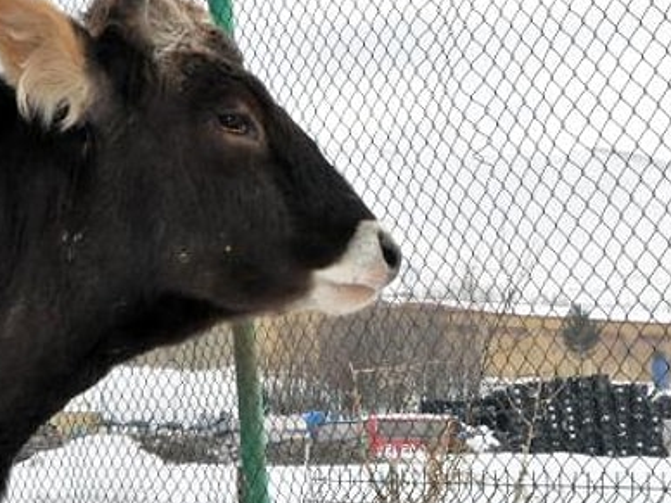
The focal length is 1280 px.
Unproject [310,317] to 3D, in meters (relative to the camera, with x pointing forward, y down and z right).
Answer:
(6.00, 0.31, -0.12)

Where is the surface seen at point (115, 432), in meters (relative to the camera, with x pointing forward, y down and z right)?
(7.74, 1.09, -1.33)

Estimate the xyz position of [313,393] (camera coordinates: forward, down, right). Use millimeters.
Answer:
(6140, 679, -103)

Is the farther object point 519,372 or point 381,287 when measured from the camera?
point 519,372

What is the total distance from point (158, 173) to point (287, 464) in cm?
353

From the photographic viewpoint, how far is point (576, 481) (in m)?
5.07

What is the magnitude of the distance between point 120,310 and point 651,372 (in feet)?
8.82

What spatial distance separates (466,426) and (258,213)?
2.65 meters

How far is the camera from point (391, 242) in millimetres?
3192

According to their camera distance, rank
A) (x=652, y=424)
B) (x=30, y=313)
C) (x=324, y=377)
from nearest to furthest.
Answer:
(x=30, y=313)
(x=652, y=424)
(x=324, y=377)

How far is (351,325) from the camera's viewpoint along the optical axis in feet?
19.5

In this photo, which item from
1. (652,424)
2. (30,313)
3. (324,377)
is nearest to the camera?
(30,313)

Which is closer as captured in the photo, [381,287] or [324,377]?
[381,287]

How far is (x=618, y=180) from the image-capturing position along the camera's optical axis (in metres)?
4.88

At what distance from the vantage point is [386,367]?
18.9ft

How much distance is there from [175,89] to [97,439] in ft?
16.1

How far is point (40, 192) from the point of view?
3076mm

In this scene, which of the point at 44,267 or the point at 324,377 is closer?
the point at 44,267

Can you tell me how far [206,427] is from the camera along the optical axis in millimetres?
6772

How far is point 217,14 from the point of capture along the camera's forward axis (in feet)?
20.1

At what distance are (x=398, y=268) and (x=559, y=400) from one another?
2.40 m

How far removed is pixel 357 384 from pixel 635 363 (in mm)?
1386

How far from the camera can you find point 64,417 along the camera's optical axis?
25.8 feet
